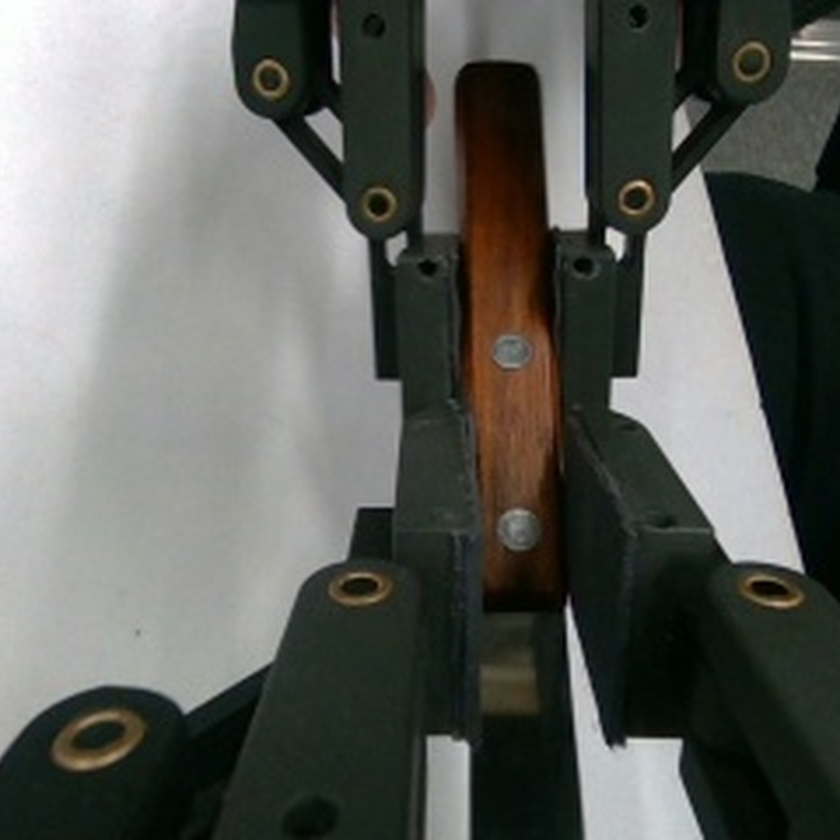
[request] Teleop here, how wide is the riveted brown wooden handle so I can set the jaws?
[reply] around 1 centimeter
